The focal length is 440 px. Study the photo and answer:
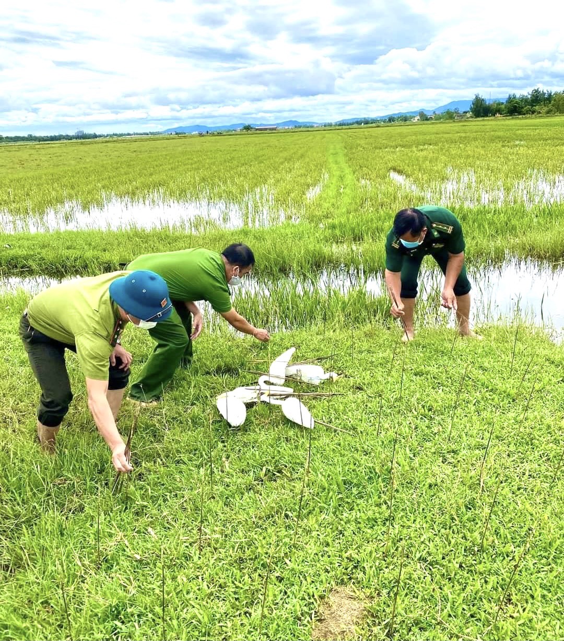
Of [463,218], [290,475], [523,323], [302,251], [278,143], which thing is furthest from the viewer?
[278,143]

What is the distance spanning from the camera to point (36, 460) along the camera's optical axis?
8.29 feet

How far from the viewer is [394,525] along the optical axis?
2082 millimetres

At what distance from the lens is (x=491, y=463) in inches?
93.7

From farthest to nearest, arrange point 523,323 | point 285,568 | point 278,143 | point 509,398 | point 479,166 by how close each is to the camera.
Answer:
point 278,143 → point 479,166 → point 523,323 → point 509,398 → point 285,568

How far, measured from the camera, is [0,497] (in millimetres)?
2346

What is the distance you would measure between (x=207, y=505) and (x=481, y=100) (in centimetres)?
8239

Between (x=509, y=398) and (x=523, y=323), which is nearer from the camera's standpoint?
(x=509, y=398)

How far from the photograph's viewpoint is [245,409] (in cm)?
289

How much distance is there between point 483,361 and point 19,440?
3.30 m

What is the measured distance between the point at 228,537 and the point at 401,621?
825 mm

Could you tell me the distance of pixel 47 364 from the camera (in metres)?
2.46

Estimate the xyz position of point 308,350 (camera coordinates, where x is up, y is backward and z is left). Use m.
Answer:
(-0.27, -3.88, -0.24)

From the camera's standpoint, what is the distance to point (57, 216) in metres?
10.5

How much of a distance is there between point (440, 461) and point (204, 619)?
56.7 inches

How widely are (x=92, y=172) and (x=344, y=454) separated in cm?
1842

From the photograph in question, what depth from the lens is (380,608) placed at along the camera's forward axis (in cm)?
175

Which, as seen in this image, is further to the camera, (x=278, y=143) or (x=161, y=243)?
(x=278, y=143)

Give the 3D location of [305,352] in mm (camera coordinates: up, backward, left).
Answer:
(-285, -3850, -205)

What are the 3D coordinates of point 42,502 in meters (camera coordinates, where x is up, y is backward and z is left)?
(-0.96, -2.30, 1.26)

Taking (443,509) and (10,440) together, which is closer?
(443,509)

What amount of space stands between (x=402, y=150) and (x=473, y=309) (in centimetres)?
1791

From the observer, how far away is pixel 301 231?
736cm
